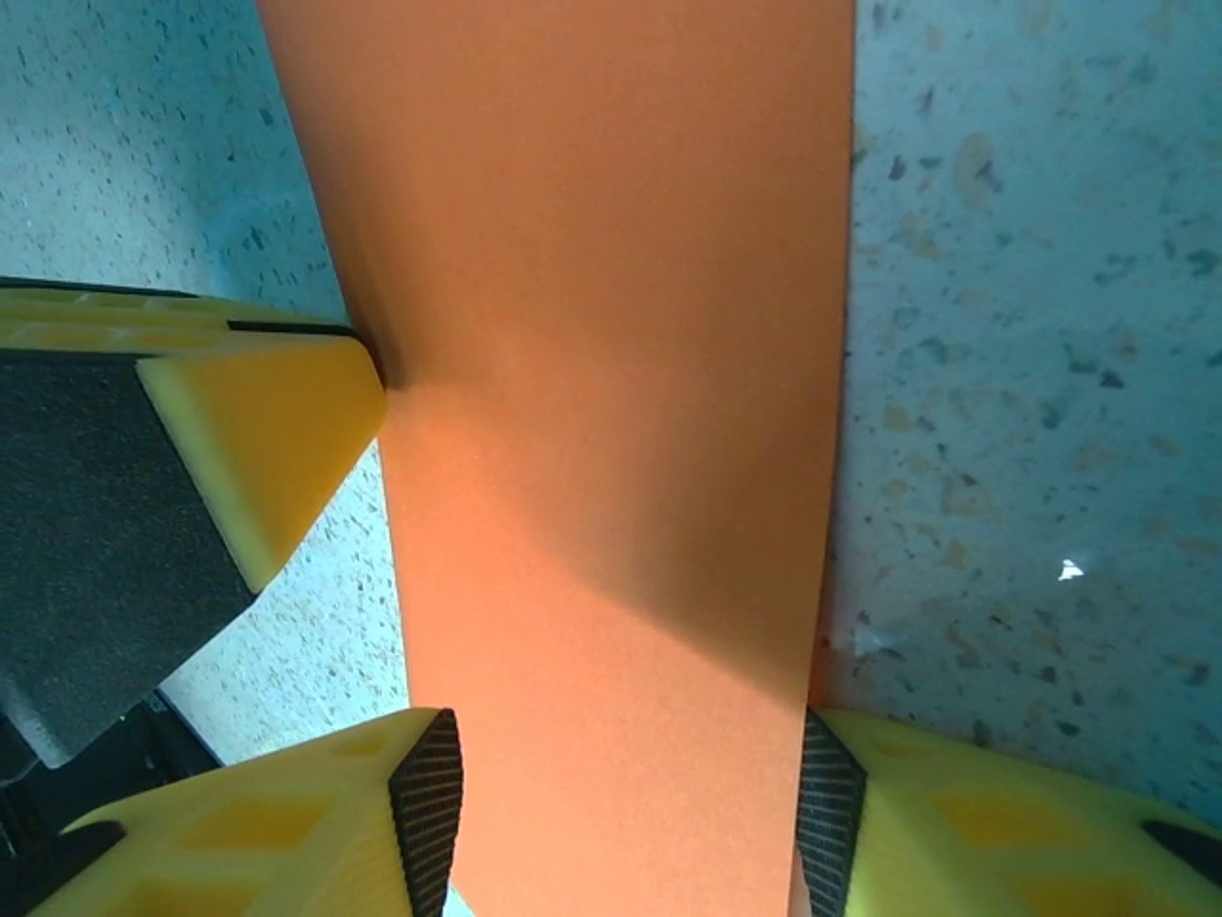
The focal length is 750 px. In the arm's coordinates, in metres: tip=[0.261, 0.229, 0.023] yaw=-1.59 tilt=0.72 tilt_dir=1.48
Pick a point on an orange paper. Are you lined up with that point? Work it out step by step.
Orange paper: at (583, 201)
Where the gripper would land if it went straight down: (703, 677)
Gap right in the image ≈ -0.020 m
Gap up in the image ≈ 0.062 m
Image right, in the arm's axes = (cos(yaw), sin(yaw)) = (cos(-1.59), sin(-1.59)) = (-0.019, -1.000)
Image up, in the arm's axes = (-sin(yaw), cos(yaw)) = (1.000, -0.019)
Move = gap right × image right + gap up × image up = -0.020 × (-0.019, -1.000) + 0.062 × (1.000, -0.019) = (0.062, 0.019) m
Target = tip + move = (0.261, 0.229) + (0.062, 0.019) = (0.323, 0.248) m
Length of the move = √(0.062² + 0.019²) = 0.065 m
Lined up (within 0.02 m)? 0.065 ≥ 0.02, so no
